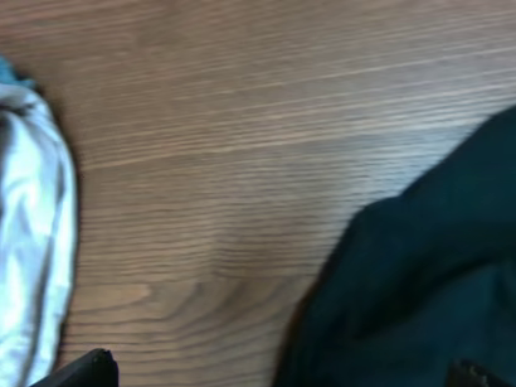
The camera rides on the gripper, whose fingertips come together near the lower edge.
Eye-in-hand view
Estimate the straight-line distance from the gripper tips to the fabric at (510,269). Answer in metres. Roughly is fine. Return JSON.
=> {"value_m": 0.21}
